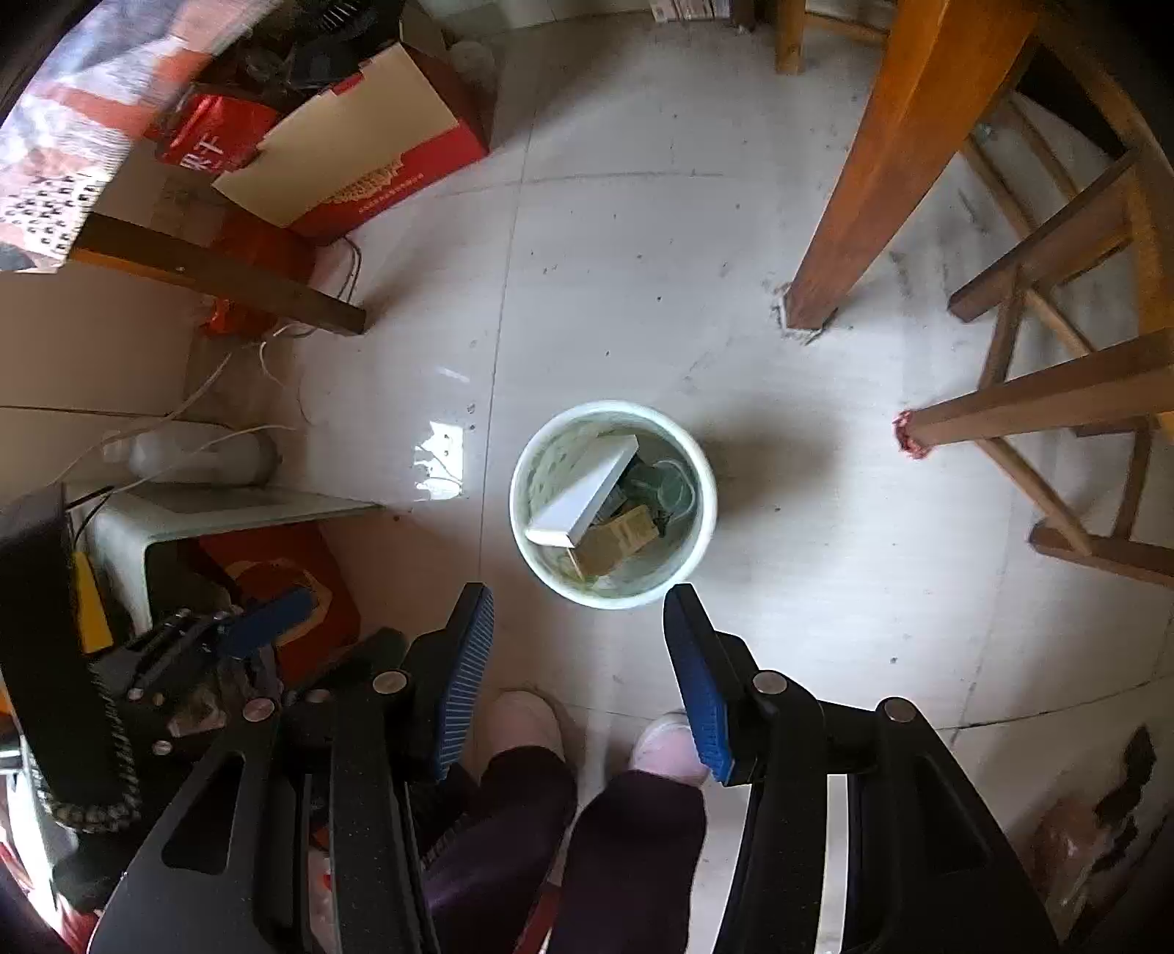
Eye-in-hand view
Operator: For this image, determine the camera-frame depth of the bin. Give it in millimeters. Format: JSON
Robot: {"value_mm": 365}
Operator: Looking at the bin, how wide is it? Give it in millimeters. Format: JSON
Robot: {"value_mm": 182}
